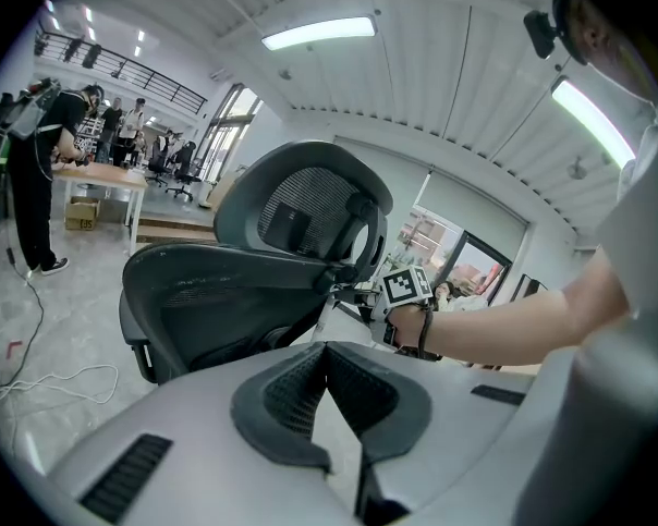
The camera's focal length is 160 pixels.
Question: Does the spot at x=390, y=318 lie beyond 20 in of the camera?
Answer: No.

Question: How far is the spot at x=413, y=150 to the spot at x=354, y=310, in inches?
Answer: 105.6 in.

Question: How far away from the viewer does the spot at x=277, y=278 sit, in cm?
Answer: 18.6 cm.

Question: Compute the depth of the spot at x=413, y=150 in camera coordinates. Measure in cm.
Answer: 213.0 cm.

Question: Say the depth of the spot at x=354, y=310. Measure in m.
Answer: 2.498 m.

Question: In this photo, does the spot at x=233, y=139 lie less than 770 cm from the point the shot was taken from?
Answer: Yes.

